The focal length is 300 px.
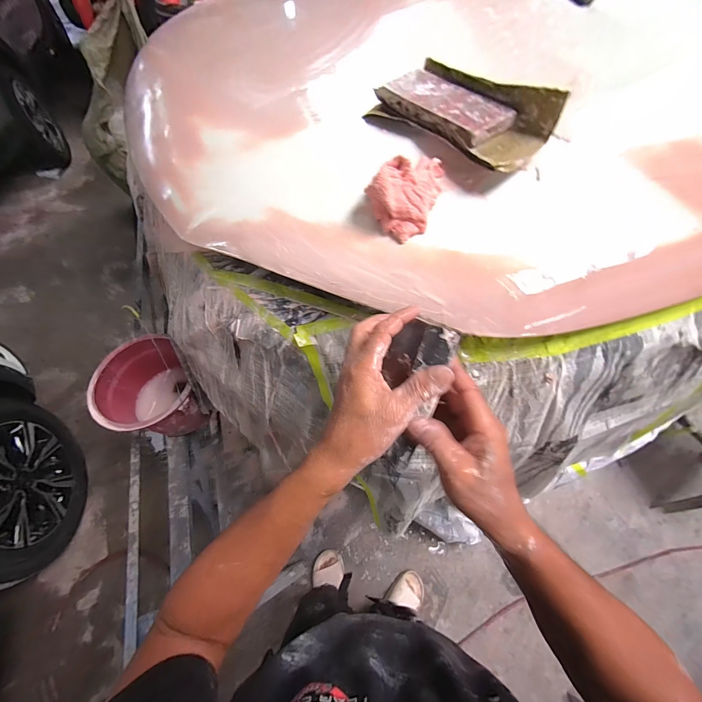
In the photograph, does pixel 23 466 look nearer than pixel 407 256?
No

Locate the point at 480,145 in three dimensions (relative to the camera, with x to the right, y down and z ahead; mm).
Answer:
(165, -262, 380)

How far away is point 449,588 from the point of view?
44.29 inches

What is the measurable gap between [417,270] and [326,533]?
1.223 metres

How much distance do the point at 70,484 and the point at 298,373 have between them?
54.67 inches

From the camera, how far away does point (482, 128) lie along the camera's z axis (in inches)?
14.53

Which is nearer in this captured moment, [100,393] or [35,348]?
[100,393]

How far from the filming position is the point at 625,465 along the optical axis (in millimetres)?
1412

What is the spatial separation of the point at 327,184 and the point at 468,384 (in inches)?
12.89

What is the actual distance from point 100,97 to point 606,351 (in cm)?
224.8

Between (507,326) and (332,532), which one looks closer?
(507,326)

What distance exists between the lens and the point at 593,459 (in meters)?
0.716

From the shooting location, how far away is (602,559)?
1177 millimetres

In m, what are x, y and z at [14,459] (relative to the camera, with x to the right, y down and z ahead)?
(-1.141, 0.369, 1.013)

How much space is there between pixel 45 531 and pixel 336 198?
1493 mm

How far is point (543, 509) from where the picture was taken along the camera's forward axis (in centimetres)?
129.0

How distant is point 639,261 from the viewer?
12.96 inches

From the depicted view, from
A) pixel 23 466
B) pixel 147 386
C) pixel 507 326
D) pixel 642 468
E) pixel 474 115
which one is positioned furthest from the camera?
pixel 642 468

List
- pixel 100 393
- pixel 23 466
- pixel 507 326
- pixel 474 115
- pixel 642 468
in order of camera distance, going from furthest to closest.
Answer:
pixel 642 468, pixel 23 466, pixel 100 393, pixel 474 115, pixel 507 326

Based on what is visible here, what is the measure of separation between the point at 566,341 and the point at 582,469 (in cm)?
54.9

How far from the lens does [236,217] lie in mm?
415

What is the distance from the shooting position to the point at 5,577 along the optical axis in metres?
0.895

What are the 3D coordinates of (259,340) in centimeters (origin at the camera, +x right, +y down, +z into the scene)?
(-14.4, -1.6, 47.3)
